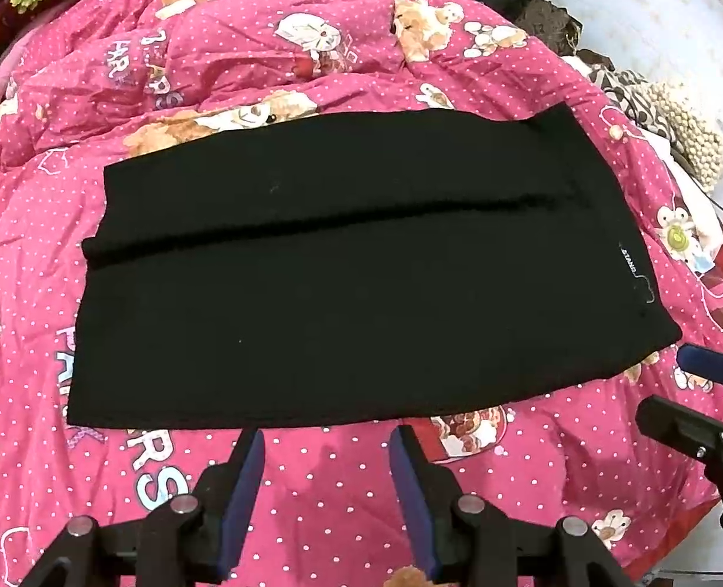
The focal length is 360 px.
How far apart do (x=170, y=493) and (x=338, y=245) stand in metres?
0.23

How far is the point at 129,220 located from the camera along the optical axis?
11.31 inches

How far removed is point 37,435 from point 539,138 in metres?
0.64

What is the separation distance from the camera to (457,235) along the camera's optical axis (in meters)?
0.32

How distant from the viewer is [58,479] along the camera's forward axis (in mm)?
171

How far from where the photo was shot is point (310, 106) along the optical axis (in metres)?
0.38

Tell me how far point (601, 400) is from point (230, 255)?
1.112ft

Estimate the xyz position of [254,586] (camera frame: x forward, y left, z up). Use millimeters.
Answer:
(164, 63, -182)

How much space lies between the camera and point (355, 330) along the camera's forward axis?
0.867 feet

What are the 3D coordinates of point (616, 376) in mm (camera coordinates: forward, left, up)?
(266, -237, -66)

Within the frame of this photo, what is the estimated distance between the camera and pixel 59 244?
27.4cm

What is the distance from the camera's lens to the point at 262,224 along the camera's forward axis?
0.966 feet

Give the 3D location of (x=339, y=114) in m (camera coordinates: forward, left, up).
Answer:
(0.380, 0.020, 0.207)

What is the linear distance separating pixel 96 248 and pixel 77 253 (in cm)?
4.2

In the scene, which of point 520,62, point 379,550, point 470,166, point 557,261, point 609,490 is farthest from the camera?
point 520,62

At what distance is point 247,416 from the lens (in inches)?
8.94

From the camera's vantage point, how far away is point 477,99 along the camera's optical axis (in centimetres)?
46.1

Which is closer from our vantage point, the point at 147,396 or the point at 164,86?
the point at 147,396

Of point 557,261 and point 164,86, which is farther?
point 164,86

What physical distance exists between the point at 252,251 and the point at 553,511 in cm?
31.7

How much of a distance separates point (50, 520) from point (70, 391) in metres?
0.11

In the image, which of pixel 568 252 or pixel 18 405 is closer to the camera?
pixel 18 405

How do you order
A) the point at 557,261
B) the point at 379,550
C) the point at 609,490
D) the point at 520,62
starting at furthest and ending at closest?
the point at 520,62 > the point at 557,261 > the point at 609,490 > the point at 379,550
